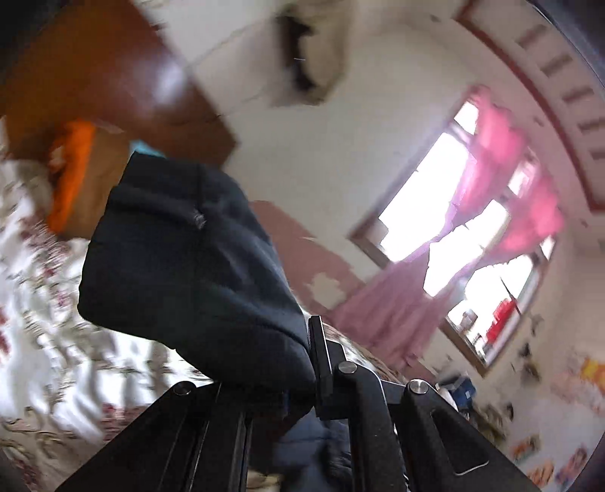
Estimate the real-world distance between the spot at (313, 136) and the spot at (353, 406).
1.50 m
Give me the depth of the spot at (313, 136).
1.30 m
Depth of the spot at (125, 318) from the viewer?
0.07 m
